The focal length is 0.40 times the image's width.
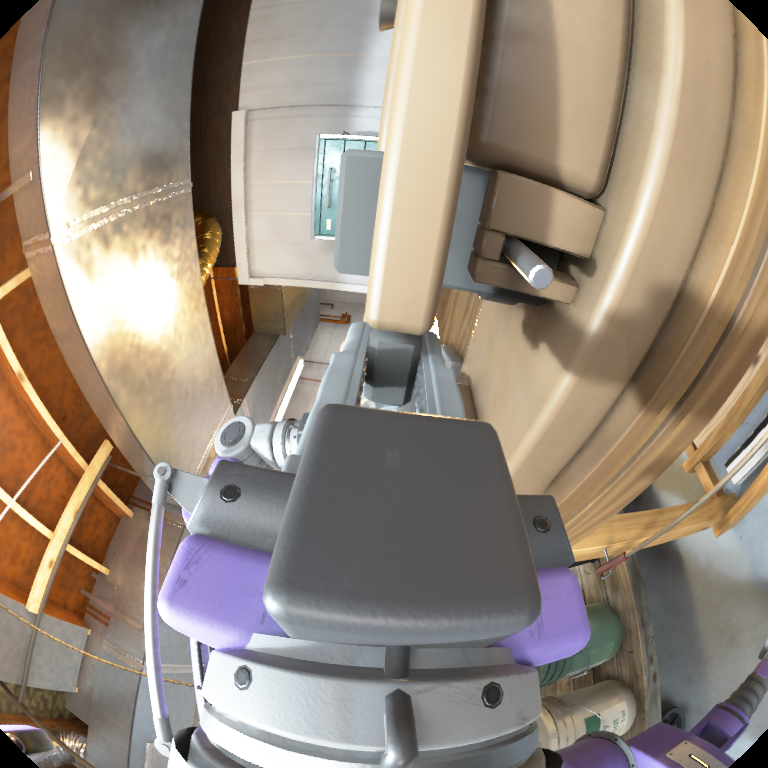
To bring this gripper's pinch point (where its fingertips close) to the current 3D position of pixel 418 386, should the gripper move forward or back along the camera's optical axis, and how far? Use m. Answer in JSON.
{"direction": "back", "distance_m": 0.036}

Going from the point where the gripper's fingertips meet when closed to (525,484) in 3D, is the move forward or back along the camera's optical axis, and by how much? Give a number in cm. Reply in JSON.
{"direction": "forward", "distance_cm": 6.5}

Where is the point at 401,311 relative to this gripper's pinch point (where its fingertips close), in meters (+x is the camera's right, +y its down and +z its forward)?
(0.002, -0.004, -0.049)

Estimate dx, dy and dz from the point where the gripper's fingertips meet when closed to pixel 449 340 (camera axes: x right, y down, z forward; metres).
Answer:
(0.153, -0.081, 0.569)

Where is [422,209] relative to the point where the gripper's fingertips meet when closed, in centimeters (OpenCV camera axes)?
(0.8, -3.7, -7.1)

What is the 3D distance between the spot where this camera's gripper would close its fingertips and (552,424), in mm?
118

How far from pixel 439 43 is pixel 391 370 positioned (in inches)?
5.35

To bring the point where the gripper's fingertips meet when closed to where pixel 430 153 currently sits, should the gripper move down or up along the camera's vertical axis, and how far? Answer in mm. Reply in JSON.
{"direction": "up", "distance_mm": 54}

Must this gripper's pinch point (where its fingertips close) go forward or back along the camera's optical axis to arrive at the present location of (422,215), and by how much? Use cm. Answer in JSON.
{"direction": "back", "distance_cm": 7.0}

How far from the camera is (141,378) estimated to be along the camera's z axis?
98.0 cm

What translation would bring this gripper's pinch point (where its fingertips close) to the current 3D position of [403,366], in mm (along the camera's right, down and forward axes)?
(3, 16, -32)

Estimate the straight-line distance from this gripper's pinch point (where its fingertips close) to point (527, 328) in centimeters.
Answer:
11.7

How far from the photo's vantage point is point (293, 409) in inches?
140.00

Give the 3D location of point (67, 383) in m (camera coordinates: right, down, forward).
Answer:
(-1.648, -0.003, 1.017)

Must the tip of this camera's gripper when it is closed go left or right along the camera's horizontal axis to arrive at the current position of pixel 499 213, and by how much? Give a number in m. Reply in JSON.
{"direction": "right", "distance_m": 0.051}

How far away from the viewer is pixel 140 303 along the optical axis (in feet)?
2.964

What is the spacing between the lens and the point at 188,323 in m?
1.274

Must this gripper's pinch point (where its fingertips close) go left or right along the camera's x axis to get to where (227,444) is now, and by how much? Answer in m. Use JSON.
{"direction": "left", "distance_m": 0.205}

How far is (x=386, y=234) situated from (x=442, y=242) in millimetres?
20
